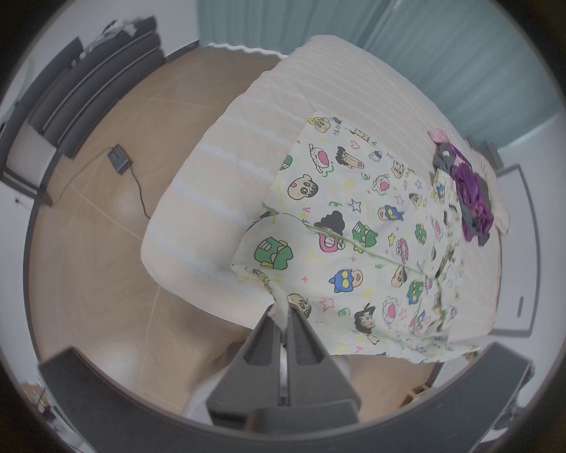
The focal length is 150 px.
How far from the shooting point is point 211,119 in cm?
70.9

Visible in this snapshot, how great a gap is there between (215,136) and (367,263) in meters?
0.331

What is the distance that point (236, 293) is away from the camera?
18.0 centimetres

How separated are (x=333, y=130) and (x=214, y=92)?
1.022 meters

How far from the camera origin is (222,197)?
20.4 cm

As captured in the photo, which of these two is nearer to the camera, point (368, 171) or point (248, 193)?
point (248, 193)

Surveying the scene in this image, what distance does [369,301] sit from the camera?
0.212m

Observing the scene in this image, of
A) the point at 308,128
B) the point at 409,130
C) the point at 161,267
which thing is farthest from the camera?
the point at 409,130

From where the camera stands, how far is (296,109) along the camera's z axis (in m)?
0.271

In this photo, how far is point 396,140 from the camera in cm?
32.3

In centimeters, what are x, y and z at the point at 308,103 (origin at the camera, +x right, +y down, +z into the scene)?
(5.7, -27.4, 28.2)

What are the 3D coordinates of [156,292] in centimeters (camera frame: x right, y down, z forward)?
(-52.6, 27.5, 49.8)

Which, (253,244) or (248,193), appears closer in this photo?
(253,244)

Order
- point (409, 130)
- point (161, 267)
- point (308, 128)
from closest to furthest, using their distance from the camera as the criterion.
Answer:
point (161, 267), point (308, 128), point (409, 130)

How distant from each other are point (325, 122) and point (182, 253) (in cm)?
34.8

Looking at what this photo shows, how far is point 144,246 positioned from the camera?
0.179m

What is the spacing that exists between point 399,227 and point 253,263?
267 mm

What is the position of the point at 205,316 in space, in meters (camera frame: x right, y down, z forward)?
(-0.311, 0.366, 0.525)

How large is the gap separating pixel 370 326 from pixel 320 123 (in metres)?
0.386

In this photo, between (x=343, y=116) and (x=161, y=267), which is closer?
(x=161, y=267)

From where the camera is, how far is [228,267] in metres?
0.185

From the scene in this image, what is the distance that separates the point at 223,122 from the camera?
23.9 cm

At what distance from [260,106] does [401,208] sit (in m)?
0.351
